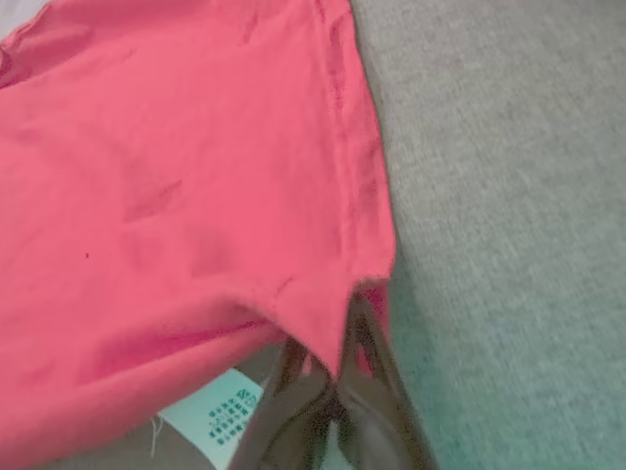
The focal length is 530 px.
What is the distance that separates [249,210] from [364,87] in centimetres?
6.0

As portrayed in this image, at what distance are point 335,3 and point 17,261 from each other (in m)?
0.17

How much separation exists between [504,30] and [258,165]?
0.10 meters

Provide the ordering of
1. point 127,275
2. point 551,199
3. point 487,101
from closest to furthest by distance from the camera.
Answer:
point 551,199 < point 487,101 < point 127,275

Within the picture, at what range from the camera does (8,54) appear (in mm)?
319

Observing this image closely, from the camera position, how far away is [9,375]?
19.2cm

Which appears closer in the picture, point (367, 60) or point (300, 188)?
point (300, 188)

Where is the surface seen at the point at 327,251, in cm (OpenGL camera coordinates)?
(0.5, -0.5, -16.1)

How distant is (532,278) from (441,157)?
0.05 metres

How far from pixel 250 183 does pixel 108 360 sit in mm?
77

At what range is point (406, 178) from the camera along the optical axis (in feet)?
0.55

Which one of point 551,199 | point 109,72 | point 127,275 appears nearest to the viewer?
point 551,199

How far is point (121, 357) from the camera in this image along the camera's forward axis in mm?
169

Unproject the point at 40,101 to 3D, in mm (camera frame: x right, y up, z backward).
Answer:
(-147, 72, -291)

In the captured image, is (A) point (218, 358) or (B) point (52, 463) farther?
(B) point (52, 463)

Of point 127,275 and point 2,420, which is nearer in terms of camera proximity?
point 2,420

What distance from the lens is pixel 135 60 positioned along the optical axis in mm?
272

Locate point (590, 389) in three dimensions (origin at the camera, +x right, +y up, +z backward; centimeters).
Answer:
(6.7, -3.7, -12.2)

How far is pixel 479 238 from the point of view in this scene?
14.9cm

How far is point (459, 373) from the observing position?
0.443ft

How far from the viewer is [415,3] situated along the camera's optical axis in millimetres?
208

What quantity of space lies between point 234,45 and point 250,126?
0.06 metres

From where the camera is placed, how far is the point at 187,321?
15.8cm
